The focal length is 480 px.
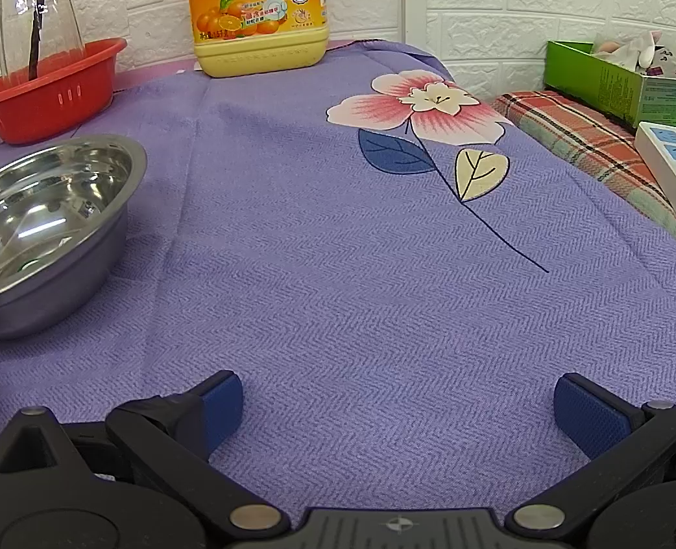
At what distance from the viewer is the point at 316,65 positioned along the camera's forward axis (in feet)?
1.56

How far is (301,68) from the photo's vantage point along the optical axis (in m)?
0.48

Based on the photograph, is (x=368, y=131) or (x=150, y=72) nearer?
(x=368, y=131)

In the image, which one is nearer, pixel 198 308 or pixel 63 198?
pixel 198 308

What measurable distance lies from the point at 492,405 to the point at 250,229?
14.3 centimetres

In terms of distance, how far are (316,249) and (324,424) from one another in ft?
0.30

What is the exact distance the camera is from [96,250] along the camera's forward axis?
0.18 metres

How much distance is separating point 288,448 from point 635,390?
0.12 meters

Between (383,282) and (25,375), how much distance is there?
0.519 feet

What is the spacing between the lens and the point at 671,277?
17.6cm

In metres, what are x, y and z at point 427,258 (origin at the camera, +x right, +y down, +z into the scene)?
(0.038, -0.007, 0.204)

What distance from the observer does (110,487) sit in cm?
6.1

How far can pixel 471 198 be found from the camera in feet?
0.77

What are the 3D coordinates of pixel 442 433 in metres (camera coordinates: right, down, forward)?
(0.031, 0.049, 0.139)

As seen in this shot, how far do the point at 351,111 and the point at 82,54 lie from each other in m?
0.29

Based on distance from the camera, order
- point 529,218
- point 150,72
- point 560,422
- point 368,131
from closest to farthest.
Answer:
point 560,422 < point 529,218 < point 368,131 < point 150,72

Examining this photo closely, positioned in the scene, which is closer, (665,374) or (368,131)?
(665,374)

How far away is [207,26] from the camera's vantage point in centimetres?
43.7

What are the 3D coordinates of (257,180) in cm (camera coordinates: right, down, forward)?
(-4.7, -5.3, 27.2)

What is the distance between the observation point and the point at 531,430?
135 mm

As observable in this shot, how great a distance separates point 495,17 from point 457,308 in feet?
1.88

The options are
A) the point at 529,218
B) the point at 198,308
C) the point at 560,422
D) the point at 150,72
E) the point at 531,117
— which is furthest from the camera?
the point at 531,117

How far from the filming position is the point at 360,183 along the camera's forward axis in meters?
0.26
